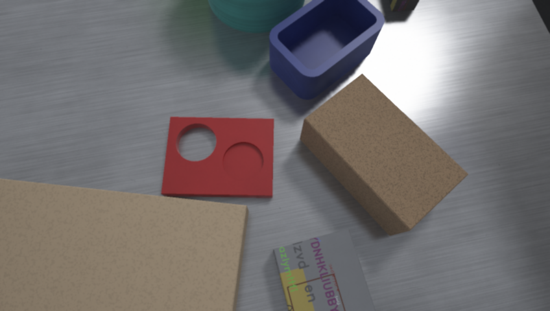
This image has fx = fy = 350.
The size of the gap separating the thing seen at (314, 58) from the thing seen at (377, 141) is 2.1 centimeters.
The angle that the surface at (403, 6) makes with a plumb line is 0 degrees.
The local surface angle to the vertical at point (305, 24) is 0 degrees.
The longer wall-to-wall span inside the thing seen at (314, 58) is 7.7 centimeters.
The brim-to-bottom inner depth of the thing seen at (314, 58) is 3.2 centimeters.
